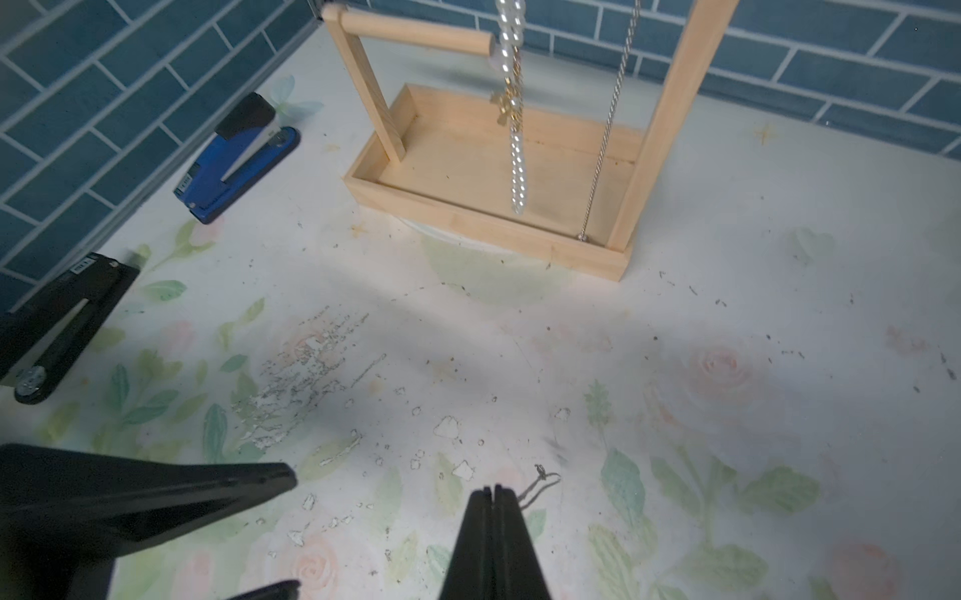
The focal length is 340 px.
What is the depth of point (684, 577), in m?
0.239
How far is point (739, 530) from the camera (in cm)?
24.7
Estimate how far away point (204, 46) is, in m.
0.499
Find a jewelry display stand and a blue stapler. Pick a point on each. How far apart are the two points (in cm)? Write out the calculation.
Jewelry display stand: at (428, 171), depth ≈ 40.4 cm
Blue stapler: at (252, 142), depth ≈ 40.8 cm
Offset in the image plane ≈ 21.8 cm
Depth offset = 40.8 − 40.4 = 0.4 cm
Straight-line distance = √(offset in the image plane² + depth offset²) = √(21.8² + 0.4²) = 21.8 cm
